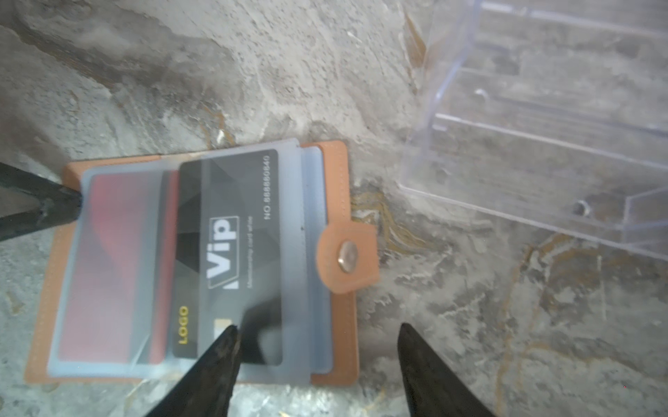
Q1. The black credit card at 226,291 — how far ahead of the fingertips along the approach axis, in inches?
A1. 0.6 inches ahead.

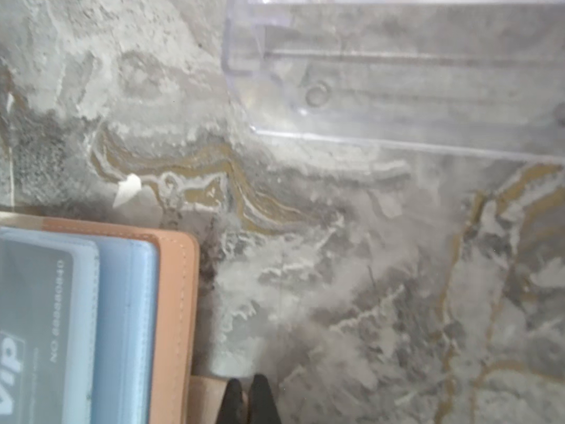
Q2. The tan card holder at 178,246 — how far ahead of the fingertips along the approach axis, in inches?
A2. 1.0 inches ahead.

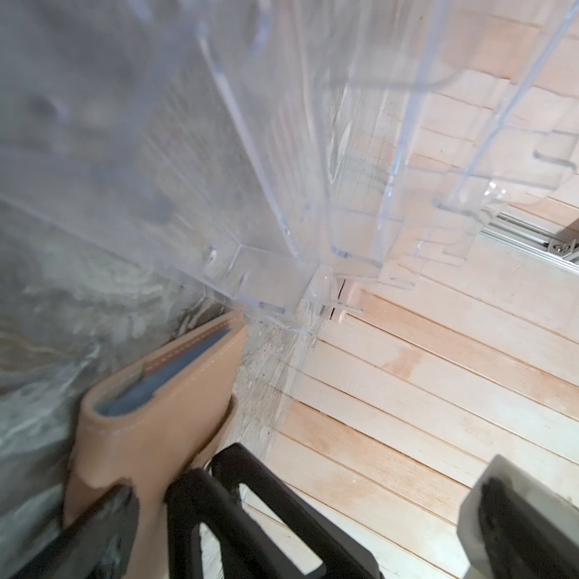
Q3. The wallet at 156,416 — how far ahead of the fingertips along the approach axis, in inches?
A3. 0.4 inches ahead.

